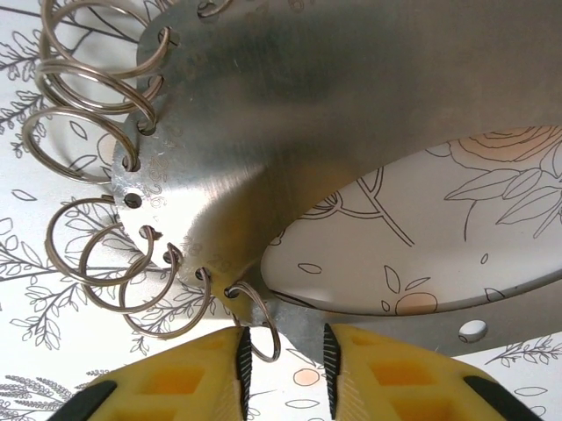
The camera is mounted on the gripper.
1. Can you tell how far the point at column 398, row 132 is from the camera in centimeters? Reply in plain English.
Relative to the camera, the point at column 398, row 132 sits at a depth of 8.2 cm.
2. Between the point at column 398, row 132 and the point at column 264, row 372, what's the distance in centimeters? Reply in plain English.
Measured in 3D, the distance from the point at column 398, row 132 to the point at column 264, row 372 is 8.4 cm.
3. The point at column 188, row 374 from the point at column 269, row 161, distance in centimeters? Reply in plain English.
The direct distance between the point at column 188, row 374 and the point at column 269, row 161 works out to 5.0 cm.
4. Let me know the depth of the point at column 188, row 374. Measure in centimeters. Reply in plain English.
The camera is separated from the point at column 188, row 374 by 7.1 cm.
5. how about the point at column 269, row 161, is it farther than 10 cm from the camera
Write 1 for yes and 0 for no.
0
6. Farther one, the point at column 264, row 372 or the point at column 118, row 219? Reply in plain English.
In this photo, of the point at column 264, row 372 and the point at column 118, row 219, the more distant one is the point at column 264, row 372.
